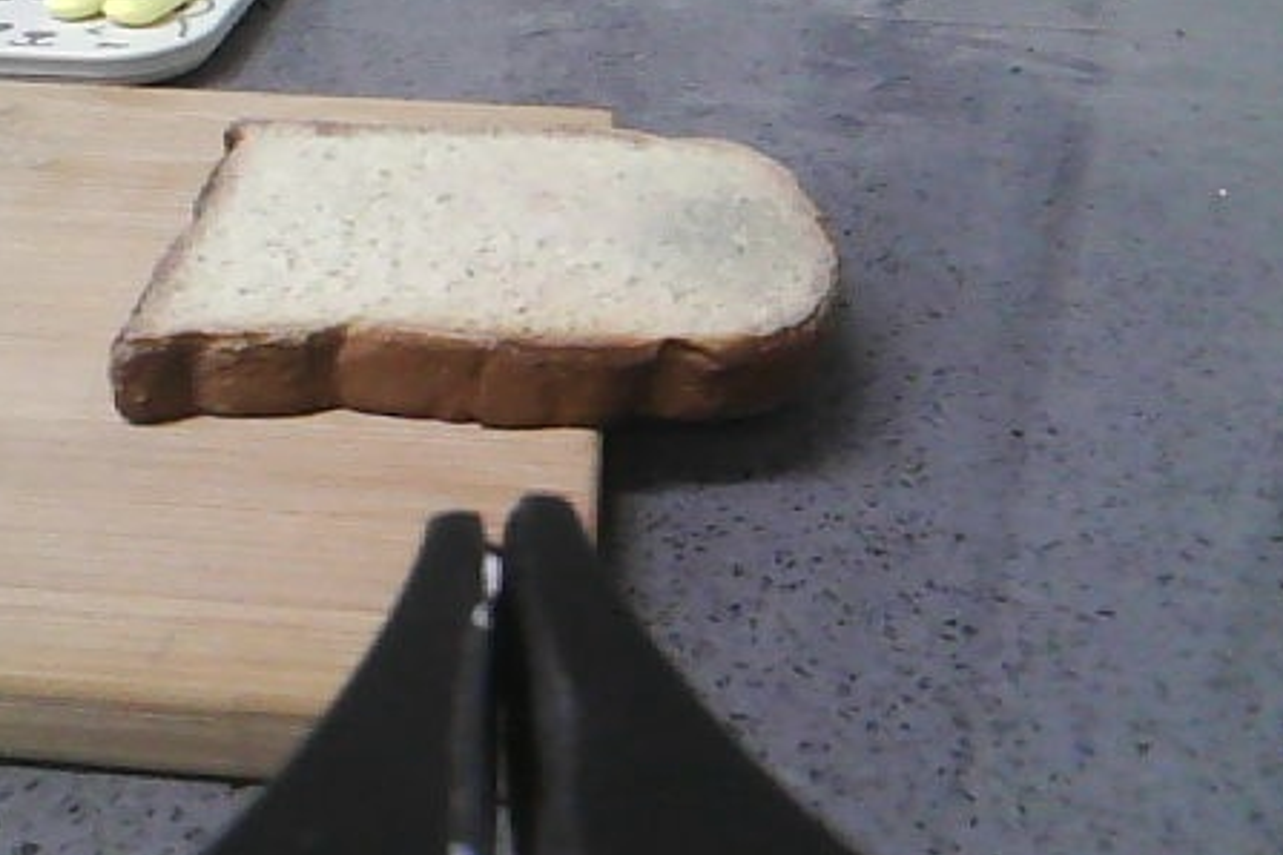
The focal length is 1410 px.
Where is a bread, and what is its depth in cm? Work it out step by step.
Position in the image: (449, 274)
Edges: (157, 271), (837, 281)
Size in the image = √((837 - 157)² + (281 - 271)²) = 680 px
Real size ≈ 13.5 cm
Distance = focal length × real size / size in the image = 1410 × 13.5 / 680 = 28.0 cm
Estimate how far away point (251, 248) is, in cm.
29.1
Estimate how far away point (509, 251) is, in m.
0.293
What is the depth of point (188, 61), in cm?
47.3
